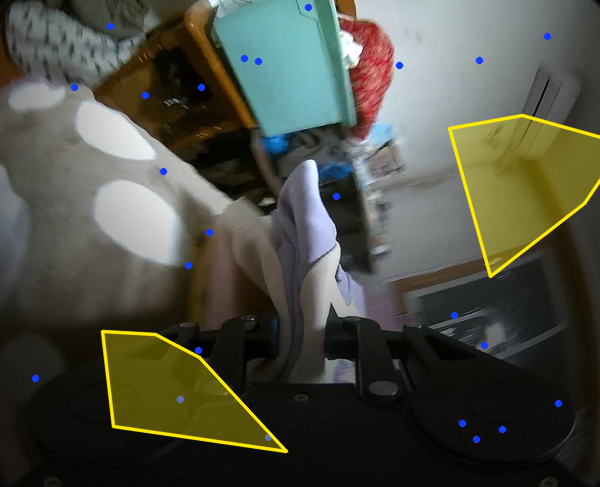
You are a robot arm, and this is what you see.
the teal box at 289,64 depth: 0.60 m
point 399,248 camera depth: 1.94 m
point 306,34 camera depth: 0.52 m
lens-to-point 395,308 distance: 1.74 m
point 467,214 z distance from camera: 1.87 m
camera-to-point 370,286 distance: 1.81 m
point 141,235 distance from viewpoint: 0.15 m
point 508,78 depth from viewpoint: 1.12 m
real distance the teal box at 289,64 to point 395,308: 1.59 m
